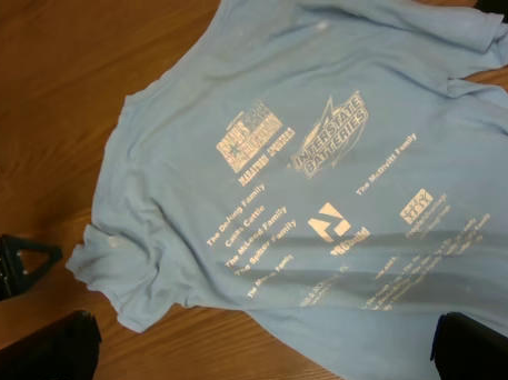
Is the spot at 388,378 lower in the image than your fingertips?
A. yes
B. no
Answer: A. yes
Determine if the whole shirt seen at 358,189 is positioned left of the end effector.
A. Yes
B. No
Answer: B. No
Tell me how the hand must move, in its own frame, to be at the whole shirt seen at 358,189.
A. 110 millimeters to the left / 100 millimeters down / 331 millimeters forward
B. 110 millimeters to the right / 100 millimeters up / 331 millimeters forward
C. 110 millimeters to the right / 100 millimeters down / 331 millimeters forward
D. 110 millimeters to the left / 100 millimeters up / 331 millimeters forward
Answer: C. 110 millimeters to the right / 100 millimeters down / 331 millimeters forward
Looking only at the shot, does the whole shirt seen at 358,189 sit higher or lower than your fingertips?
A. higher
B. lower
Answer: A. higher
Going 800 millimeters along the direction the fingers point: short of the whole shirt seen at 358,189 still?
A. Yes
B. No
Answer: B. No
